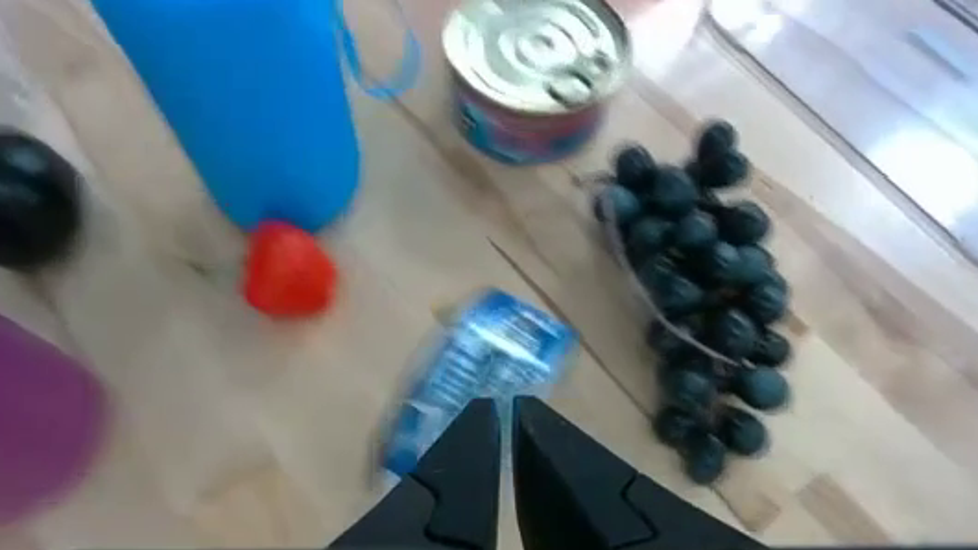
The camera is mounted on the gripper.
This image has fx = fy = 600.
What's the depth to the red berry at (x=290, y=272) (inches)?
9.6 in
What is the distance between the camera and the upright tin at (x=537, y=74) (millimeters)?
272 mm
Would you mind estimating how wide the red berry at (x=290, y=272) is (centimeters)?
3.8 cm
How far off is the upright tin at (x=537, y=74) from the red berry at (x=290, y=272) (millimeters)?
142 mm
